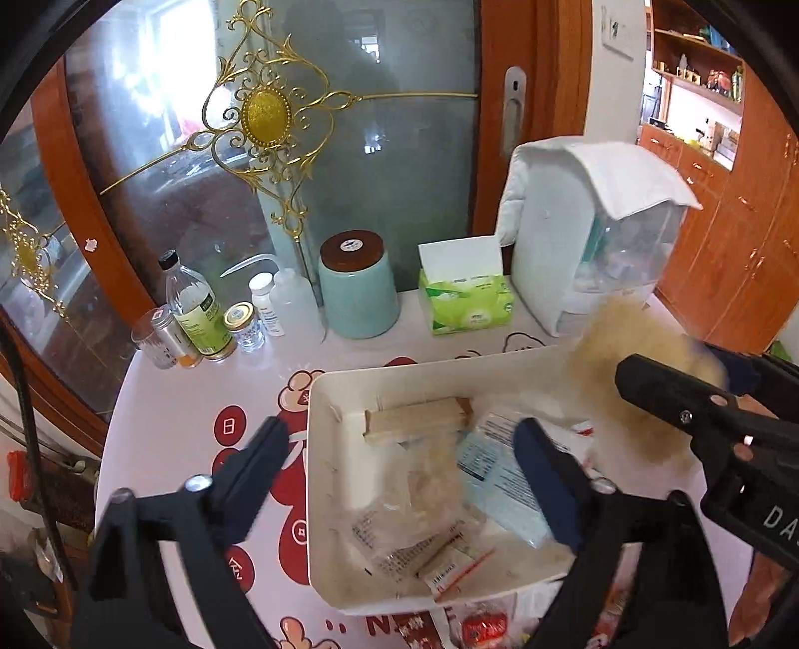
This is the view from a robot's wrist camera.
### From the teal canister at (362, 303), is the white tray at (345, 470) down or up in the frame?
down

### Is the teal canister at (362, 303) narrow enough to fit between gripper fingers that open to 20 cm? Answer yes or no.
yes

